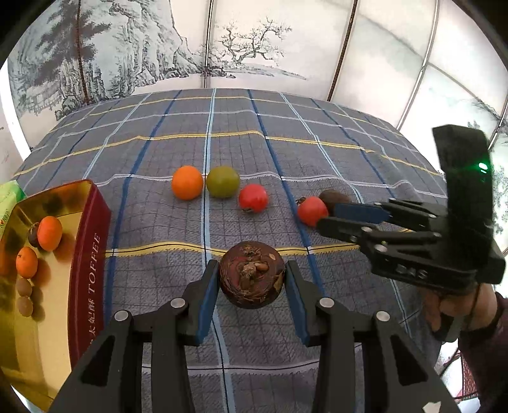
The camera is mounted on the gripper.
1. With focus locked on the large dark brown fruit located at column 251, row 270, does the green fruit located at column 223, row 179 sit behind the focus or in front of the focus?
behind the focus
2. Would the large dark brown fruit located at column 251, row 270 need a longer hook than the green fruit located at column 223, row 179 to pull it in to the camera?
no
